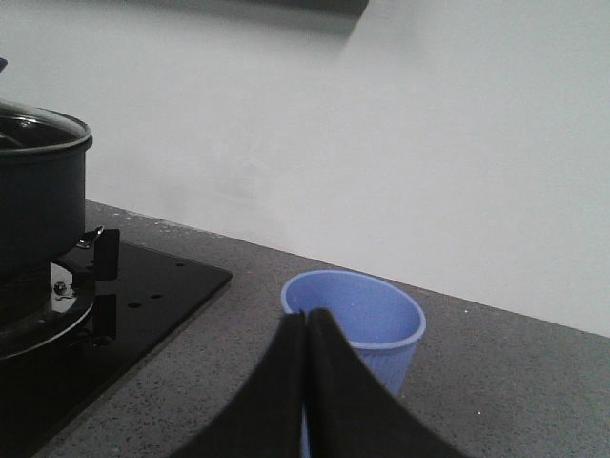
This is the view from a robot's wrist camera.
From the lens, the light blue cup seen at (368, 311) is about 29 cm away.
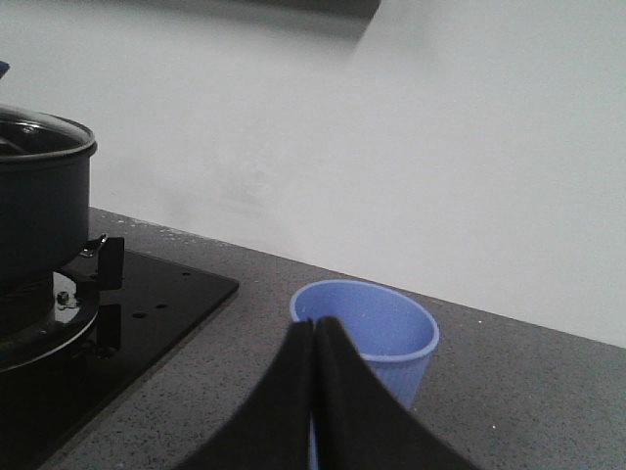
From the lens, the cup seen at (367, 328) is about 29 cm away.
